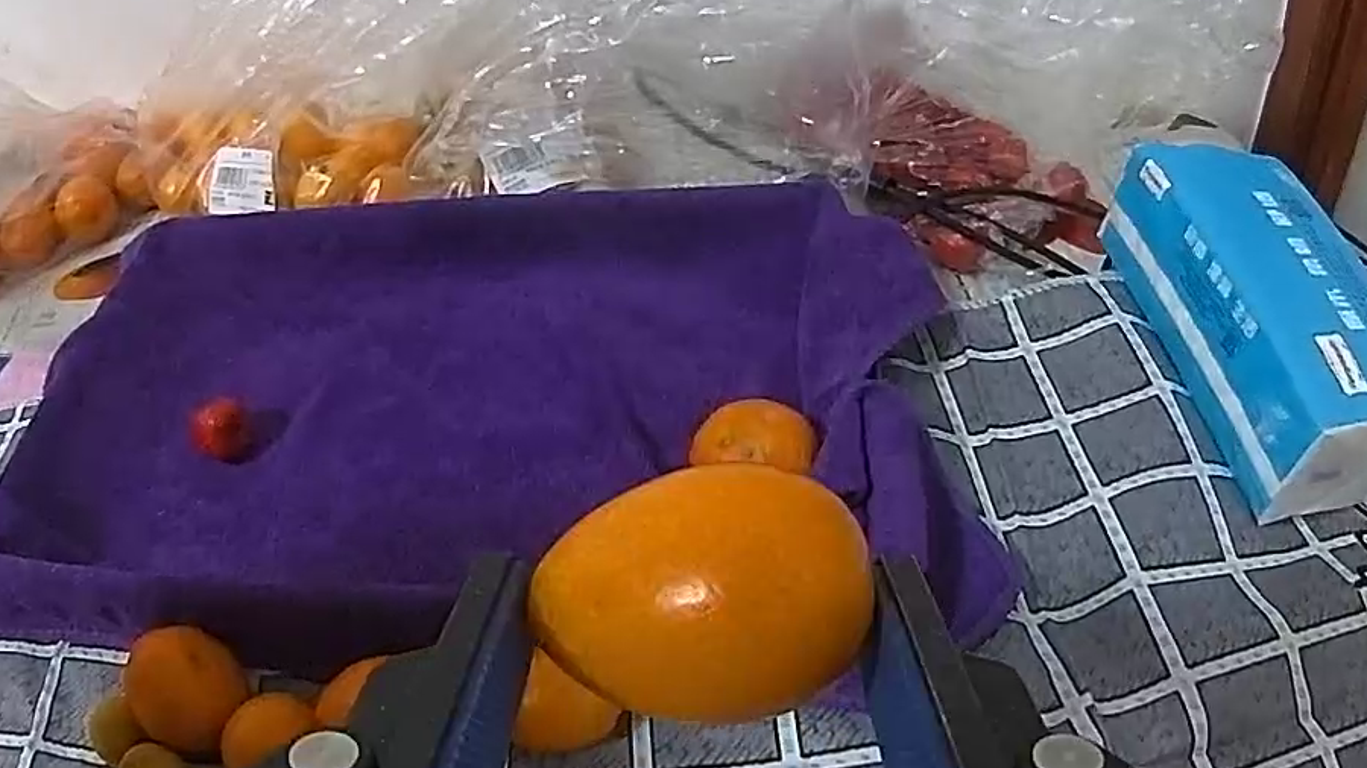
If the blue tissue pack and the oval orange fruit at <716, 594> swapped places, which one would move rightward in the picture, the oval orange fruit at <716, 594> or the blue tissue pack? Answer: The oval orange fruit.
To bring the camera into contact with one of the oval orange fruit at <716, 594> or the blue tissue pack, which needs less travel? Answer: The oval orange fruit.
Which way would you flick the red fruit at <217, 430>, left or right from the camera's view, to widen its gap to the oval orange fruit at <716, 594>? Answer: Left.
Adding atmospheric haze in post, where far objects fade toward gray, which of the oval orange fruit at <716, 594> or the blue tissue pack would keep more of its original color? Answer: The oval orange fruit.
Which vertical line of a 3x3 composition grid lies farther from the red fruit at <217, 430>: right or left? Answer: Right.
